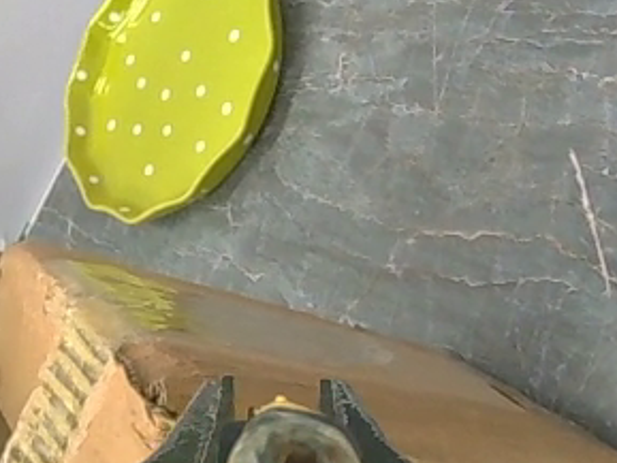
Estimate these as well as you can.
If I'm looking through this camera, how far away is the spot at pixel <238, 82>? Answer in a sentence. The image puts the spot at pixel <238, 82> at a depth of 50.6 centimeters.
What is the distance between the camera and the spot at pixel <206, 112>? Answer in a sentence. The distance from the camera to the spot at pixel <206, 112> is 52.0 centimeters.
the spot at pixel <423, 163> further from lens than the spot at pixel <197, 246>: No.
